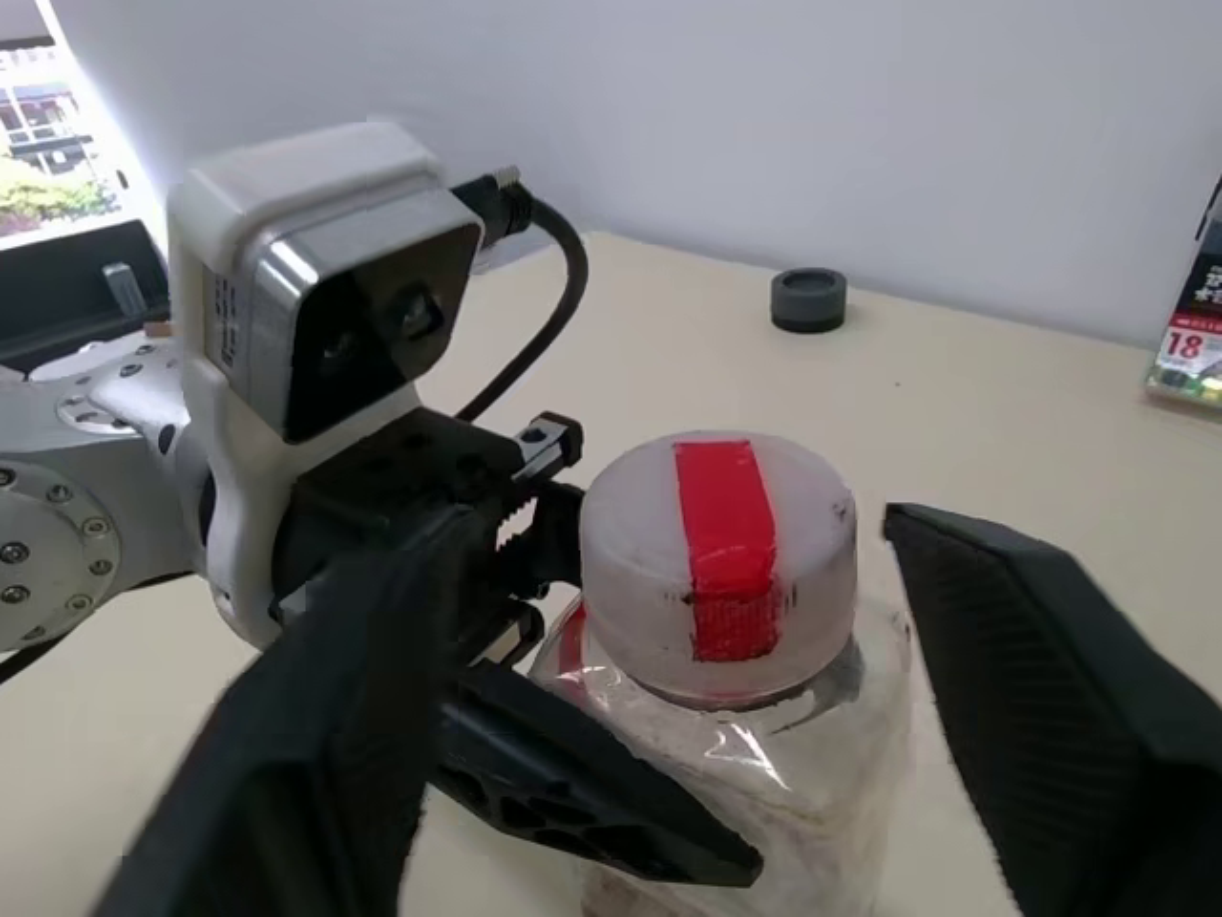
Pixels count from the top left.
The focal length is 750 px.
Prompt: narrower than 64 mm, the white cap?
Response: Yes

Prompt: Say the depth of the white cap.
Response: Approximately 103 mm

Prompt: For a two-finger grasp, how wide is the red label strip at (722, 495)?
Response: Approximately 11 mm

